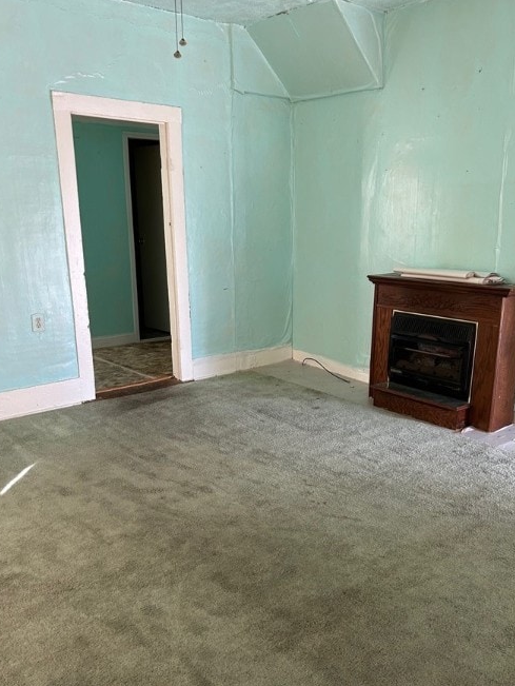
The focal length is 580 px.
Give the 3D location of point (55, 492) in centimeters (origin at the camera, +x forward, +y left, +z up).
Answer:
(275, 95, -70)

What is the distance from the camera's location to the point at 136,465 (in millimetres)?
3026

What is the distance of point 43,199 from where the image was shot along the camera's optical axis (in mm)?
3700

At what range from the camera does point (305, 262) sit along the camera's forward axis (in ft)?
16.2

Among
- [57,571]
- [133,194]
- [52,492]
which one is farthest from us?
[133,194]

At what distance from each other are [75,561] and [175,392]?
212 centimetres

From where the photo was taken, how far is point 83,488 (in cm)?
278

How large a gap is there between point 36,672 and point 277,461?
1.60 meters

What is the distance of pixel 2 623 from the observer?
6.14 feet

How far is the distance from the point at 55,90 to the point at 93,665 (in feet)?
10.7

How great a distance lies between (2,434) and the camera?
11.4ft

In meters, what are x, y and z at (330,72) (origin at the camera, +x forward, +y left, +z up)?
(4.20, -0.52, 1.95)

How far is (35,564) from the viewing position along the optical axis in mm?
2184

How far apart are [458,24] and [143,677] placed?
380cm

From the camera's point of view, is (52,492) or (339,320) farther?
(339,320)

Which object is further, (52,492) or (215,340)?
(215,340)

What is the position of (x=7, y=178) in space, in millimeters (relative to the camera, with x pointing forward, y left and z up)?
(3541, 1495, 985)

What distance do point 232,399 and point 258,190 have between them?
1.77 meters

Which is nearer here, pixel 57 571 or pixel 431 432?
pixel 57 571

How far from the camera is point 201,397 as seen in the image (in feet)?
13.6

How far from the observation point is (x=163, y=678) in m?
1.64

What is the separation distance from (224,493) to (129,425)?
1.13m

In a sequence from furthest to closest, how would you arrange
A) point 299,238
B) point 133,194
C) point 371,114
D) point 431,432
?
1. point 133,194
2. point 299,238
3. point 371,114
4. point 431,432
